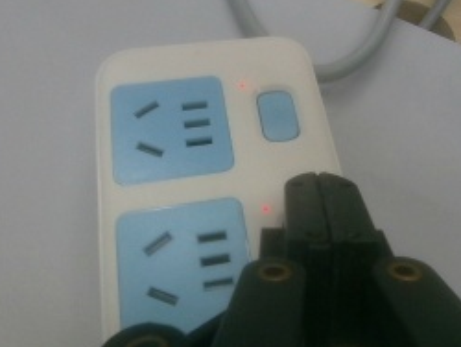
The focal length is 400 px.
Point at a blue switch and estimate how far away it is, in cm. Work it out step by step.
Position in the image: (275, 102)
Edges: (260, 119), (296, 113)
Span in pixels = √((296 − 260)² + (119 − 113)²) = 36 px
Actual span ≈ 1.2 cm
Depth = focal length × actual span ÷ span in pixels = 400 × 1.2 ÷ 36 = 13.3 cm
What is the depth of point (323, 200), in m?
0.089
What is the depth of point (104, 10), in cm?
17.3
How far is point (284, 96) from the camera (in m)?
0.129
